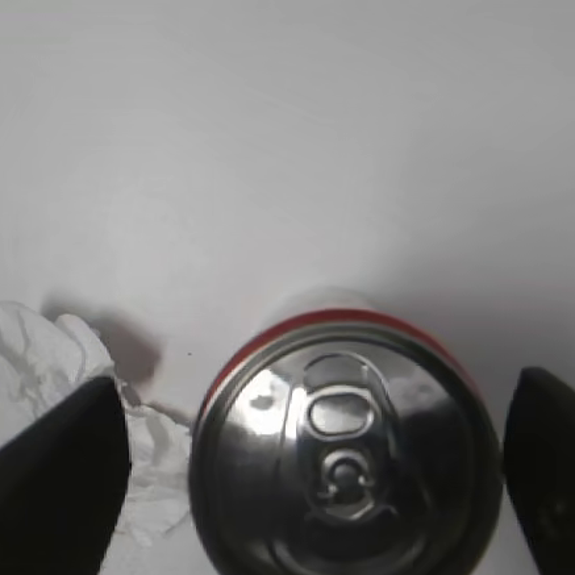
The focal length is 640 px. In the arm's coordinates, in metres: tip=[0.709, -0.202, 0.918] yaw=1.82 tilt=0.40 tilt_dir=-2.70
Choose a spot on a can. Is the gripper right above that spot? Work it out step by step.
Can: pixel (346, 483)
Going straight down, the gripper lands at: (321, 427)
Offset right in the picture ~ 0.005 m
Offset up in the picture ~ -0.006 m
Picture right, in the arm's axes = (cos(yaw), sin(yaw)) = (cos(1.82), sin(1.82)) = (-0.247, 0.969)
Picture up, in the arm's axes = (-sin(yaw), cos(yaw)) = (-0.969, -0.247)
Move = offset right * picture right + offset up * picture up = 0.005 * (-0.247, 0.969) + (-0.006) * (-0.969, -0.247) = (0.005, 0.006) m
New position = tip + move = (0.709, -0.202) + (0.005, 0.006) = (0.714, -0.196) m
Distance to move = sqrt(0.005**2 + 0.006**2) = 0.008 m
Lined up (within 0.02 m)? 0.008 < 0.02, so yes
